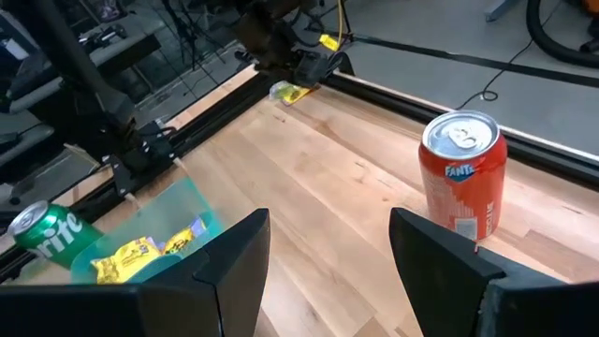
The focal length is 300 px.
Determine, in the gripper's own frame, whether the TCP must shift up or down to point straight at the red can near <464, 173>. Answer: It's down in the gripper's frame.
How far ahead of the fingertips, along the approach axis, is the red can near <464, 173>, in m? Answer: Close to 0.118m.
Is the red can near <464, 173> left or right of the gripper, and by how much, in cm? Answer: From here, 11.0cm to the right.
